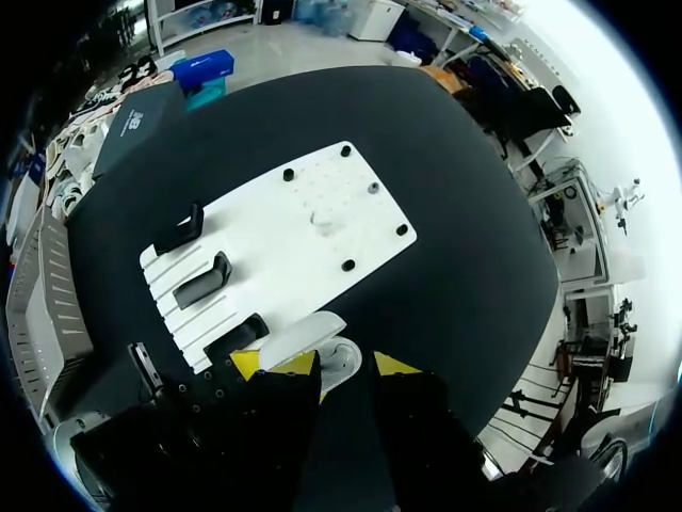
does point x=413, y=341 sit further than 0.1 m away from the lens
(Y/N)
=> Y
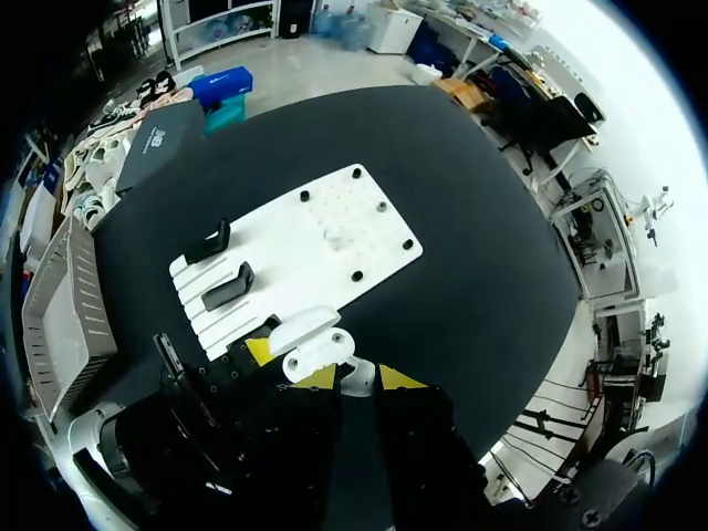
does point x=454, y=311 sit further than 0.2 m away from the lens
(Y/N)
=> Y
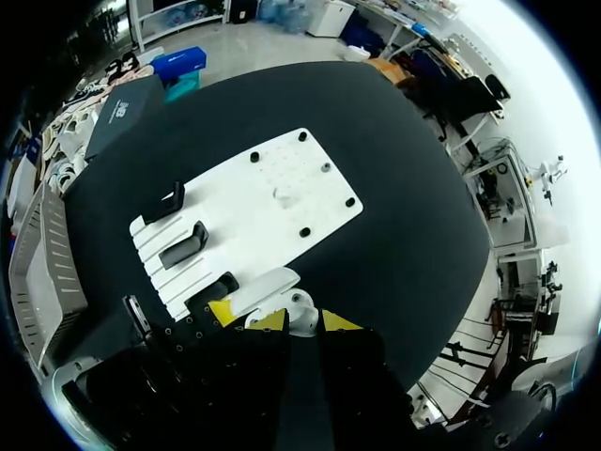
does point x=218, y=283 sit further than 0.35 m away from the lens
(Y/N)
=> N
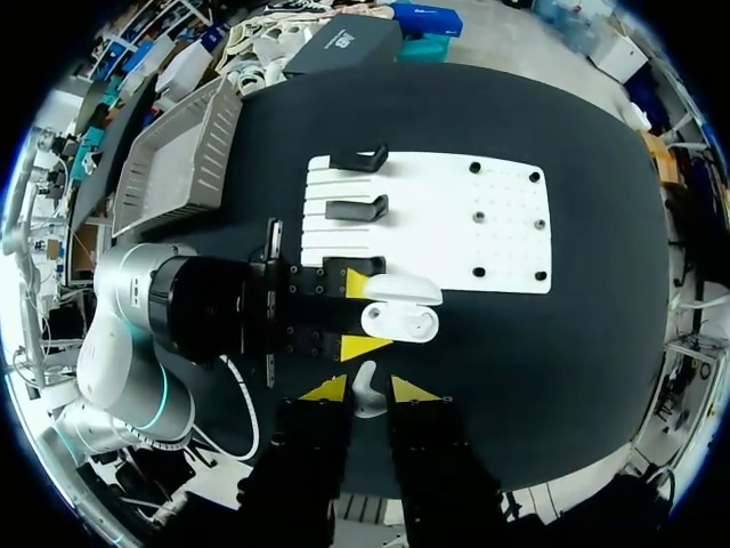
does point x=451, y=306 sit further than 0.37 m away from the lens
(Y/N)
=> N
